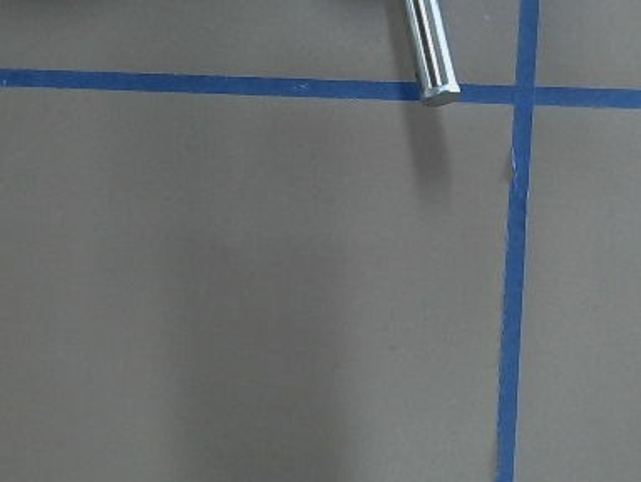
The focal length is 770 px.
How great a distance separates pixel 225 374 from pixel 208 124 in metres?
0.137

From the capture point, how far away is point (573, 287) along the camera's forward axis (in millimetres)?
402

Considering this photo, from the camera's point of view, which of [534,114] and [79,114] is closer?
[534,114]

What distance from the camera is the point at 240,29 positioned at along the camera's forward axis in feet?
1.405

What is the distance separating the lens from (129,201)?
1.417 ft

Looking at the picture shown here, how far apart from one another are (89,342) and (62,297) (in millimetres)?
29

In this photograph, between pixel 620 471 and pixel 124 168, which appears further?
pixel 124 168

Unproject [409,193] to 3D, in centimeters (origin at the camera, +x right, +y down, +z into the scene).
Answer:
(4.8, -2.6, 41.4)

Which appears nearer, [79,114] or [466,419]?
[466,419]

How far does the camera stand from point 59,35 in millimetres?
440

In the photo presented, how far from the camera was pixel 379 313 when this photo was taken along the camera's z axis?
41.4cm

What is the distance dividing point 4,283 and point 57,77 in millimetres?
119

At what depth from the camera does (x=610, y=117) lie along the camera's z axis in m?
0.404

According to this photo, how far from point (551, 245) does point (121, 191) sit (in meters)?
0.235

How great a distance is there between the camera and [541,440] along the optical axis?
40.1cm

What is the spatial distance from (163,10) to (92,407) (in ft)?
0.730

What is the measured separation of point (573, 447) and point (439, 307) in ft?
0.331

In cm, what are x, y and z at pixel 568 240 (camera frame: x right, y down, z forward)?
(13.1, 0.0, 40.4)

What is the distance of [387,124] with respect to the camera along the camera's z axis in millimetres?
417

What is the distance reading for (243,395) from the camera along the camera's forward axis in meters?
0.420

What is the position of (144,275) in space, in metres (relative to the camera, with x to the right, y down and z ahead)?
(-0.096, 0.019, 0.429)
